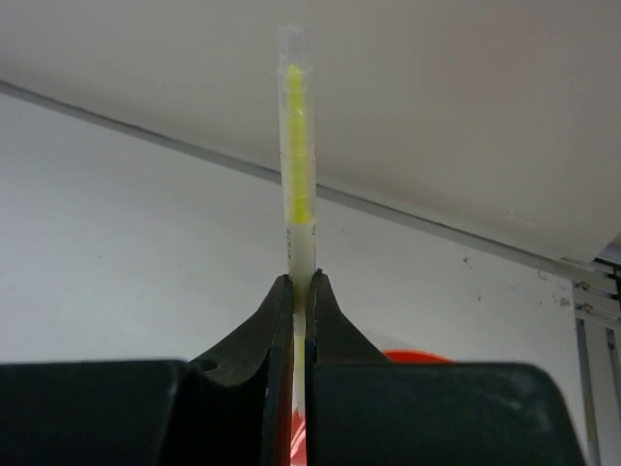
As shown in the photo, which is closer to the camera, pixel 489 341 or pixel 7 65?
pixel 489 341

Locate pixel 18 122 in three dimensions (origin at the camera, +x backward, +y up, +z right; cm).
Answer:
(-50.1, 13.1, -34.7)

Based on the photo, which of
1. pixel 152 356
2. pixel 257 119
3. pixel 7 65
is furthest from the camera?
pixel 7 65

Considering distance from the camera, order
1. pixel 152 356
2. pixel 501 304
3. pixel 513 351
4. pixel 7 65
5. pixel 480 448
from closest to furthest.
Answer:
pixel 480 448
pixel 152 356
pixel 513 351
pixel 501 304
pixel 7 65

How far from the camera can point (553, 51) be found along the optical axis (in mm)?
317

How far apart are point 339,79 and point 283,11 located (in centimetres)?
7.7

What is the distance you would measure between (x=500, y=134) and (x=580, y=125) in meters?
0.06

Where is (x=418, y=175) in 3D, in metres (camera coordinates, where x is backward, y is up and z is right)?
(-0.445, 0.061, 0.116)

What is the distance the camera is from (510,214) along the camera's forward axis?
43.9 cm

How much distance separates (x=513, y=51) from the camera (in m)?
0.33

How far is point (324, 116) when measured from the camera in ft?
1.42

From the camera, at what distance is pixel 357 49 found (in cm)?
37.0

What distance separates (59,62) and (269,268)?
373 mm

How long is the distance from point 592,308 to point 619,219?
0.09m

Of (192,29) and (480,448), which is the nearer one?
(480,448)

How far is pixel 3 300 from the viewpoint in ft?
1.14

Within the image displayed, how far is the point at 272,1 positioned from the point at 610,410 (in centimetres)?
45.7

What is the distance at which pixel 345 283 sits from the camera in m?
0.40

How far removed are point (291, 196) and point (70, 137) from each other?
1.531ft

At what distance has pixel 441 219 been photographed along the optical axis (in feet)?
1.55

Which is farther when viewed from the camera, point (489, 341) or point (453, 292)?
point (453, 292)

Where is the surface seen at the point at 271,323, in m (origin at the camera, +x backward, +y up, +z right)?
(-0.099, -0.021, -0.009)

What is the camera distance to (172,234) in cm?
41.3
